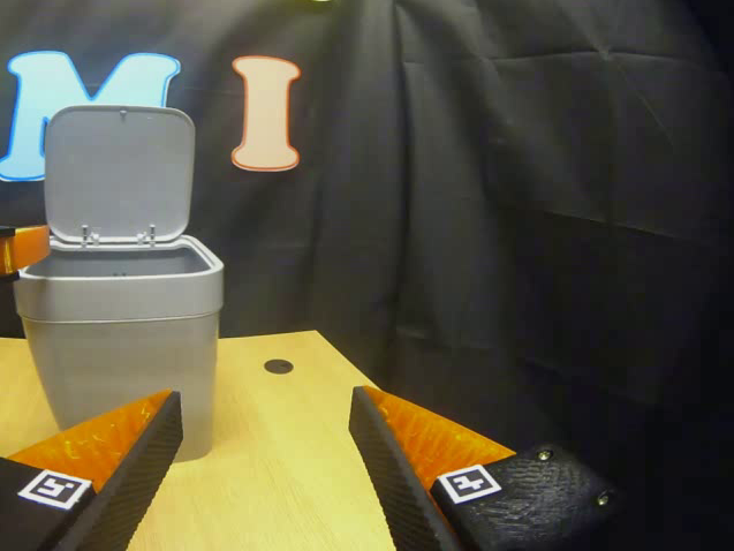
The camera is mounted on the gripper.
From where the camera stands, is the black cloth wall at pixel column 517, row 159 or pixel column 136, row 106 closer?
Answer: pixel column 136, row 106
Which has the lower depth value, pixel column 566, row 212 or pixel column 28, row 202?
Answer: pixel column 28, row 202
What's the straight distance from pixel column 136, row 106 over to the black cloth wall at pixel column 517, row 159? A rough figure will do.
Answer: 746 mm
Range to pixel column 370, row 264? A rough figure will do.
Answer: 947 mm
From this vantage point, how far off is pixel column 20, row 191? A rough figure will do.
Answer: 417 mm
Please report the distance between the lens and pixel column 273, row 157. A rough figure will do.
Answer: 733 mm
